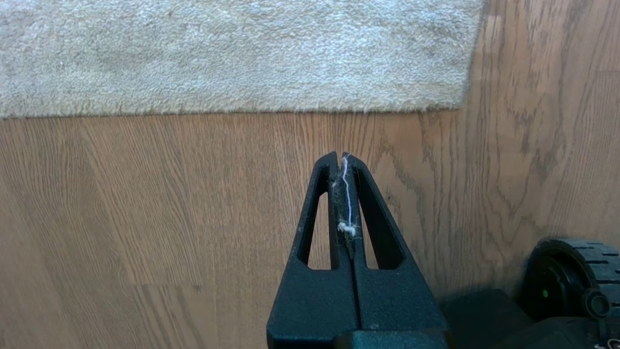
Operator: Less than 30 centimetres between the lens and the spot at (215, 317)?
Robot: no
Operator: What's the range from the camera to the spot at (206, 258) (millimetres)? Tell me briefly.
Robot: The camera is separated from the spot at (206, 258) by 527 millimetres.
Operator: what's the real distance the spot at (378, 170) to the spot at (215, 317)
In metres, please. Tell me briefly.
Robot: The Euclidean distance from the spot at (378, 170) to the spot at (215, 317) measures 0.370 metres.
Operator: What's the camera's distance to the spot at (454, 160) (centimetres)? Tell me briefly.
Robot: The range from the camera to the spot at (454, 160) is 45.0 centimetres.
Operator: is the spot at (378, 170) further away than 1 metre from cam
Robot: no
